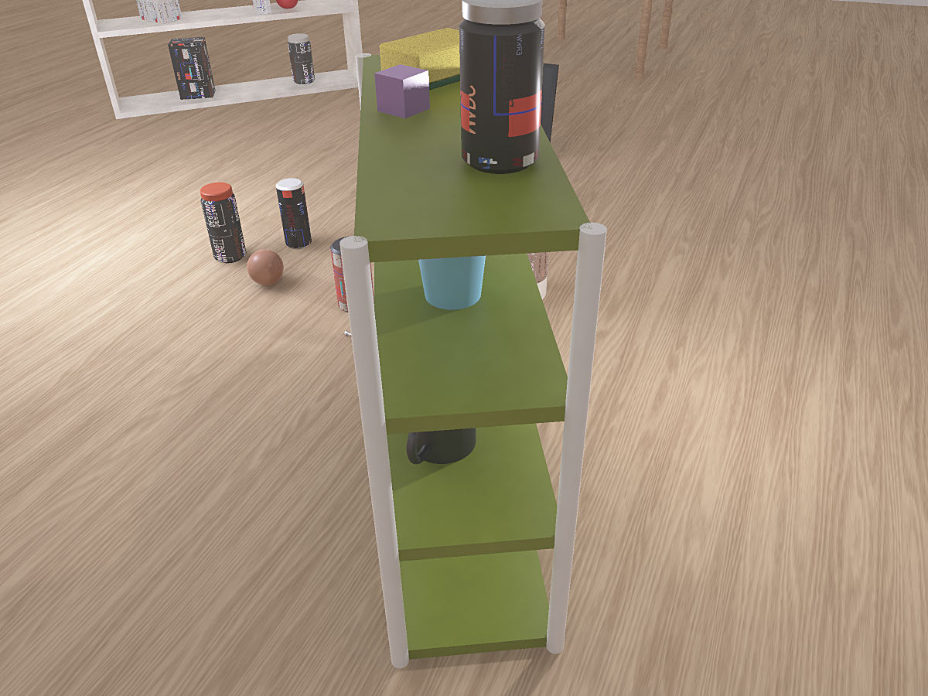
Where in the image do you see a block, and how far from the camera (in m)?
(402, 90), 0.705 m

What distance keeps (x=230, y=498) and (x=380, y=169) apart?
564 mm

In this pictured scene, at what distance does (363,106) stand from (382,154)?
12.9 cm

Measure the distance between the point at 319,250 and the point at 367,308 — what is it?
1044 mm

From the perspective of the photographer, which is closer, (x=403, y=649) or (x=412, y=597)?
(x=403, y=649)

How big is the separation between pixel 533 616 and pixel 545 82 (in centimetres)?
135.9

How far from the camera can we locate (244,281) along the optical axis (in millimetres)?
1451

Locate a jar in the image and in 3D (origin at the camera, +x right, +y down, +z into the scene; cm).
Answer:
(223, 222), at (-45.7, -23.9, 145.5)

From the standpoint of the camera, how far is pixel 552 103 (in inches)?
72.21

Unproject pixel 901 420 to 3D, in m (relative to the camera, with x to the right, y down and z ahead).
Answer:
(0.631, 0.104, 1.105)

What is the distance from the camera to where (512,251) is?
53.6 centimetres

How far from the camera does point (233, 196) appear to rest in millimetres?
1458

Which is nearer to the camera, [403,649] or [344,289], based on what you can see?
[403,649]

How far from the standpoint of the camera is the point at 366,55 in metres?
0.90

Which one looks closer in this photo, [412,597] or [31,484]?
[412,597]

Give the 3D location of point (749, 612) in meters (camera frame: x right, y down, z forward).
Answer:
(0.317, 0.293, 0.851)

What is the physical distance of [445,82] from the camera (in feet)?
2.62

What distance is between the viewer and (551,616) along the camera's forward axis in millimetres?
780

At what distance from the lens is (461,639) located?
0.81 meters
